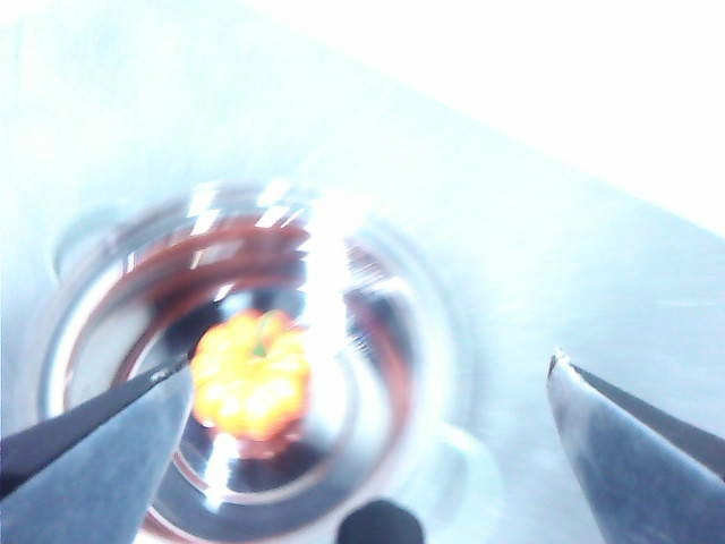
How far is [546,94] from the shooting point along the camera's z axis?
57.7 cm

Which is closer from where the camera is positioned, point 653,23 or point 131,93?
point 653,23

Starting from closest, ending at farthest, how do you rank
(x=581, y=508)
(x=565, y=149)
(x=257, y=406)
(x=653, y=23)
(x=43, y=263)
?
1. (x=257, y=406)
2. (x=581, y=508)
3. (x=43, y=263)
4. (x=653, y=23)
5. (x=565, y=149)

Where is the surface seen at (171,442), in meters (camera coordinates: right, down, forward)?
(-0.045, 0.039, 0.116)

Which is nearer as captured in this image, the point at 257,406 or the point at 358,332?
the point at 257,406

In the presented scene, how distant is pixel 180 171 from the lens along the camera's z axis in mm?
501

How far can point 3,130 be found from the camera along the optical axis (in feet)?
1.627

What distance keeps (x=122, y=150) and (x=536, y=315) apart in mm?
427

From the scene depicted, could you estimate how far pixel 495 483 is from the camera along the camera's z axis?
0.387 m

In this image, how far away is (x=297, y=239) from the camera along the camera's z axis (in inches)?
13.29

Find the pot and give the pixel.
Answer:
(391, 341)

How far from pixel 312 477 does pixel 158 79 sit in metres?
0.454

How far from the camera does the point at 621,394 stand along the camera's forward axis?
0.109 metres

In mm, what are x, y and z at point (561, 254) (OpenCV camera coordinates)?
(188, -16, 506)

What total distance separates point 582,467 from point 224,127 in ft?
1.665

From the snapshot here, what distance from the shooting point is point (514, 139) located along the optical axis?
1.903ft

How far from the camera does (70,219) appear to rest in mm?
460

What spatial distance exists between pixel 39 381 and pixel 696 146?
598 millimetres

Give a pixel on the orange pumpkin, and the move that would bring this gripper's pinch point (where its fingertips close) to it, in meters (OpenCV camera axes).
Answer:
(252,375), offset (-0.071, 0.037, 0.169)
